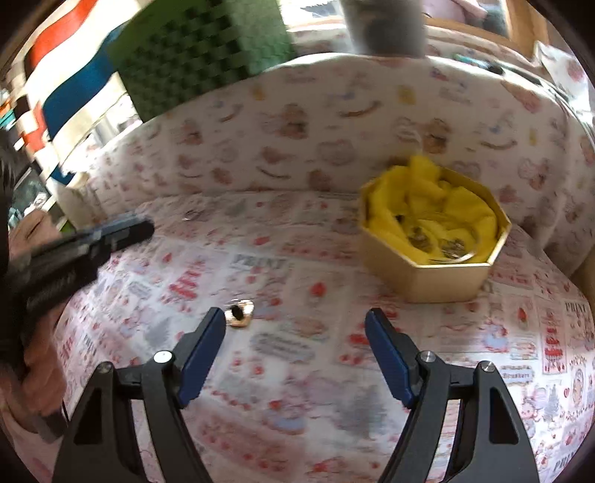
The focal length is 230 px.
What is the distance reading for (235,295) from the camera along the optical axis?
17.9 centimetres

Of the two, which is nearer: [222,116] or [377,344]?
[377,344]

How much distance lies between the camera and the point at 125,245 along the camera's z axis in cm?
12.1

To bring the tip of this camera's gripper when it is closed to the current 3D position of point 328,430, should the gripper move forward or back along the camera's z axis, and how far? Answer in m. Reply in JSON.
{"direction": "back", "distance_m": 0.030}

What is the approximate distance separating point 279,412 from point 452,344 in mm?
116

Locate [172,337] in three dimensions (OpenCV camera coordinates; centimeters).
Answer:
(-10.4, 7.3, 16.2)

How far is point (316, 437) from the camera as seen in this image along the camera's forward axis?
3.83 inches

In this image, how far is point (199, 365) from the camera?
3.00 inches

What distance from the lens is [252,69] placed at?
14.2 cm

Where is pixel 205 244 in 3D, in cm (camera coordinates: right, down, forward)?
(-9.6, -0.6, 23.0)

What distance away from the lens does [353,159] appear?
203 millimetres

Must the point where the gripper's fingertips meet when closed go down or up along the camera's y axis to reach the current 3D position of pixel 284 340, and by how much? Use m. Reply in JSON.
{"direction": "down", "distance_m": 0.024}

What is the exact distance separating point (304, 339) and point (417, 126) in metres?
0.191

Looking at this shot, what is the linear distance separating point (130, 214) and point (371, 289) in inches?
18.17

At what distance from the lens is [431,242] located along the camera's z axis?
5.92 inches

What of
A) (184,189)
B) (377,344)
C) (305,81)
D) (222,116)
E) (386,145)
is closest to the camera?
(377,344)

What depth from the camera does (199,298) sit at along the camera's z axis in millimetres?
186

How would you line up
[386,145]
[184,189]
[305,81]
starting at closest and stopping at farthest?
[305,81], [386,145], [184,189]

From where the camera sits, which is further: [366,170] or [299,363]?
[366,170]

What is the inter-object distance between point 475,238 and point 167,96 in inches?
12.24

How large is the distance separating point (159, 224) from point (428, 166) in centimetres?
33.3

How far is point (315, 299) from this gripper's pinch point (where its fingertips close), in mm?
35

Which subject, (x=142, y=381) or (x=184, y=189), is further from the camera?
(x=184, y=189)

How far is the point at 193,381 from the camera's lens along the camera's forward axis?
0.068 meters

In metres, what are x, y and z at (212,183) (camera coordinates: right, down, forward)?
(-0.116, -0.093, 0.290)

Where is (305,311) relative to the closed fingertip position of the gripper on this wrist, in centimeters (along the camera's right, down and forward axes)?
(0.5, 0.6, 2.8)

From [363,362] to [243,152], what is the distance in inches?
9.30
